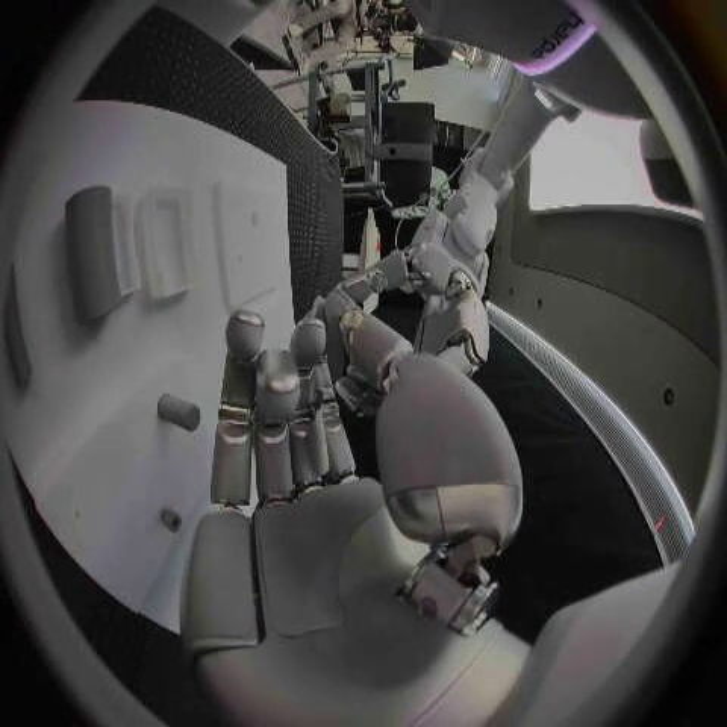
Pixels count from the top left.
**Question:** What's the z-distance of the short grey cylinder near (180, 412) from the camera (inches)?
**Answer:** 4.0 in

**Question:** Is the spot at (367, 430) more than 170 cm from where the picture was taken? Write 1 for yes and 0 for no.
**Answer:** 0

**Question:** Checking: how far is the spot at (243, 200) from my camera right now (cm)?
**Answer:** 17.5 cm

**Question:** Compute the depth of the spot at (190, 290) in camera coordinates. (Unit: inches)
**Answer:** 5.2 in

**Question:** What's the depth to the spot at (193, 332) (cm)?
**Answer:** 14.2 cm

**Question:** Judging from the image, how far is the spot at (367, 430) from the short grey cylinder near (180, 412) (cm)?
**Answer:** 93.0 cm

